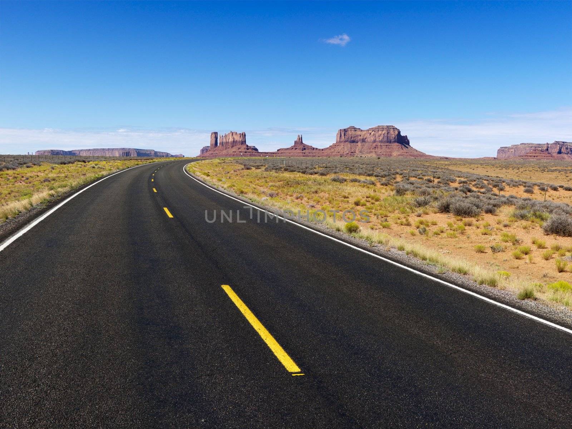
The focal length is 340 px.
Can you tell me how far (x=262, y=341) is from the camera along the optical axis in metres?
4.24

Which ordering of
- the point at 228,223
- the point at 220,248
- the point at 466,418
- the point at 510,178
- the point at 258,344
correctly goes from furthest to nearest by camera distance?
1. the point at 510,178
2. the point at 228,223
3. the point at 220,248
4. the point at 258,344
5. the point at 466,418

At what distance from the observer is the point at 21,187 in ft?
79.0

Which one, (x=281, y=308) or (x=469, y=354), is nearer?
(x=469, y=354)

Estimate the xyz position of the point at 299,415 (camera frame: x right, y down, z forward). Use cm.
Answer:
(12, 182, 304)

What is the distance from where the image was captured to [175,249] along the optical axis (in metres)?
8.33

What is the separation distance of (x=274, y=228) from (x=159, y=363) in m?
7.79

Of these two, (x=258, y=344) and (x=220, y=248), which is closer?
(x=258, y=344)

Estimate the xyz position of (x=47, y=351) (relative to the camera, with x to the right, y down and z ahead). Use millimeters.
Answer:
(-2772, 1591, 3900)

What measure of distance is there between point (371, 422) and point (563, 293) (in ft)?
18.7

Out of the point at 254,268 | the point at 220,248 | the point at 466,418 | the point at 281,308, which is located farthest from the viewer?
the point at 220,248

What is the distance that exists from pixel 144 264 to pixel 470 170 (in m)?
77.0

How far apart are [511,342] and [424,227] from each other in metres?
10.3

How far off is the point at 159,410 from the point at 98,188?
68.7 ft

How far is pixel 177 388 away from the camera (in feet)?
10.9

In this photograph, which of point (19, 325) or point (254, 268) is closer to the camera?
point (19, 325)

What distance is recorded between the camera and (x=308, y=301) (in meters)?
5.58

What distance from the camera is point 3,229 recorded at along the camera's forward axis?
32.1 feet

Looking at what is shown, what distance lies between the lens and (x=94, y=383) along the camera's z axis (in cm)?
337

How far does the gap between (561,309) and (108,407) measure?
22.5 feet

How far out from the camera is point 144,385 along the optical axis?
3354 mm

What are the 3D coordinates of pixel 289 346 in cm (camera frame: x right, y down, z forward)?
(4, 163, 413)

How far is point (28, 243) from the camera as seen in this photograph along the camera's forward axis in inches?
326
